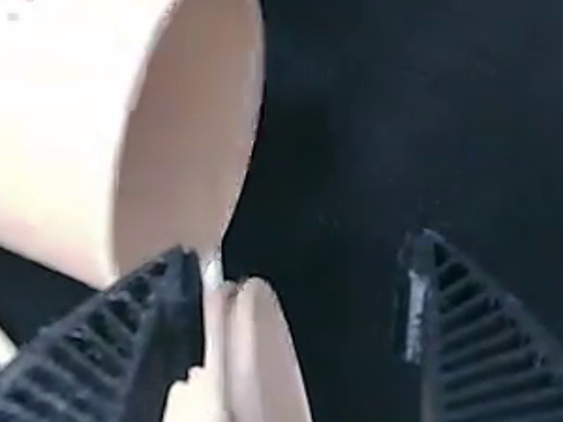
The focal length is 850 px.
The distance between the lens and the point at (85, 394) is 4.0 in.
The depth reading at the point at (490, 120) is 8.4 in.
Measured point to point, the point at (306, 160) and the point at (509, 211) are 2.0 in apart.
